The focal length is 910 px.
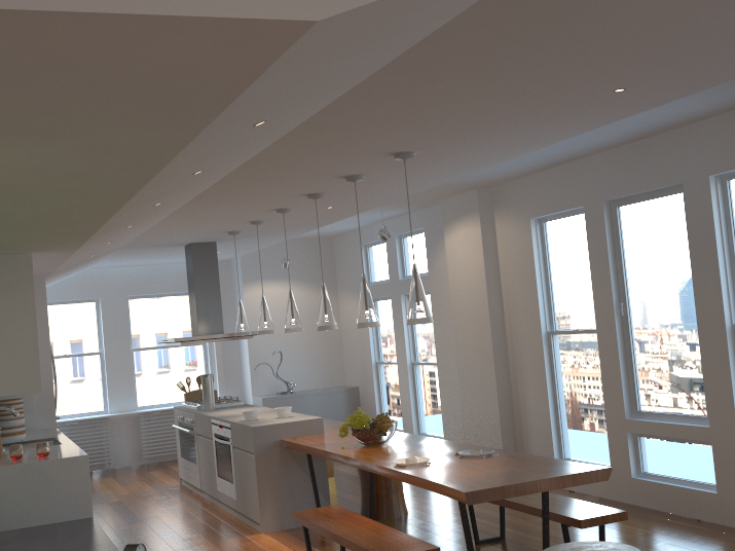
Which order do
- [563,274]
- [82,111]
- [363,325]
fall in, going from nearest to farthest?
1. [82,111]
2. [363,325]
3. [563,274]

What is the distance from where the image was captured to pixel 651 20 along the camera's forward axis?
10.5 feet

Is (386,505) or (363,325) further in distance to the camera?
(386,505)

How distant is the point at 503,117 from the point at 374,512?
382cm

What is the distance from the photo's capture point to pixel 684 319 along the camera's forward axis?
21.6 ft

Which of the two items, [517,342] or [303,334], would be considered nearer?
[517,342]

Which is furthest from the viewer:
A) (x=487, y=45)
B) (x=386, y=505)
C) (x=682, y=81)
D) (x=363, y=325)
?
(x=386, y=505)

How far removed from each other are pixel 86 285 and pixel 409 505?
18.5 ft

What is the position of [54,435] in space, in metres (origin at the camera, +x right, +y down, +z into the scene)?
(-2.77, 1.42, 7.93)

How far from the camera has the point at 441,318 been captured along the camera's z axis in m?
9.62

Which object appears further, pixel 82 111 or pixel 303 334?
pixel 303 334

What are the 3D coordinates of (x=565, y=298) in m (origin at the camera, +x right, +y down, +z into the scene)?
(1.68, 0.20, 7.87)

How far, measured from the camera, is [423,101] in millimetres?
4038

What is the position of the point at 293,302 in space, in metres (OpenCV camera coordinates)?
(-0.59, 0.22, 7.21)

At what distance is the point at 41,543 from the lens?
5616 millimetres

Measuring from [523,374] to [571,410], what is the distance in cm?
62

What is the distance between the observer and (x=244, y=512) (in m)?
7.46

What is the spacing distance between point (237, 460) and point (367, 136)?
3782 millimetres

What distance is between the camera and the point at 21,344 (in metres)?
6.23

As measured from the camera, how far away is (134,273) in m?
11.6

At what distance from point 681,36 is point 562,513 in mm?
2904

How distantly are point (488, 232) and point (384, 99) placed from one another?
15.8 feet

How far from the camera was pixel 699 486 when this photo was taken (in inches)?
257
